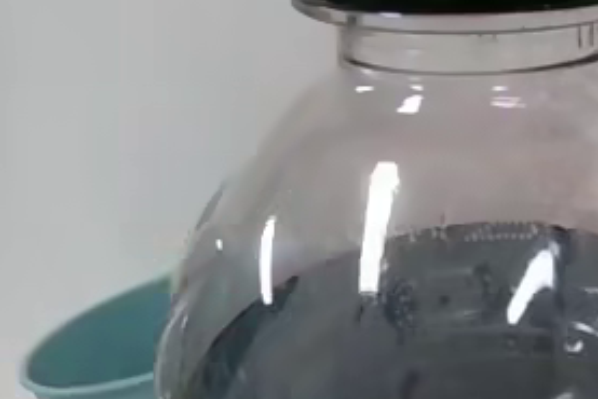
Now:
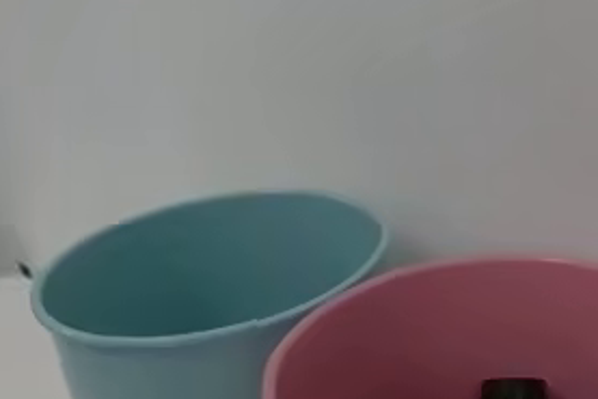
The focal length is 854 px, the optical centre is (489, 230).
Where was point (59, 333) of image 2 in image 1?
[51, 387]
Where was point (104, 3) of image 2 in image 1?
[19, 138]
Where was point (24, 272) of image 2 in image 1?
out of view
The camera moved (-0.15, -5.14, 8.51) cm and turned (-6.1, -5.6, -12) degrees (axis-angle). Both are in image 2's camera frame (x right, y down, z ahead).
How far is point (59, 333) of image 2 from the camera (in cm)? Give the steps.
In image 1: (51, 387)
Lens distortion: small
With the camera's turn undone = (51, 387) rotated by (6.1, 5.6, 12) degrees = (142, 210)
Shift in y = 210 - 333 = -123 px
Pixels from centre = 210 - 230 = -20 px
Depth = (focal length · move down - pixels from centre · move ahead) / shift = (854 · (-5.14) - (-20) · 8.51) / (-123) = (-4389.56 - (-170.2)) / (-123) = -4219.36 / (-123) = 34.3 cm
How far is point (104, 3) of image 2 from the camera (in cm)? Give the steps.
In image 1: (19, 138)
Lens distortion: too large to triangulate
Depth ≈ 60.4 cm
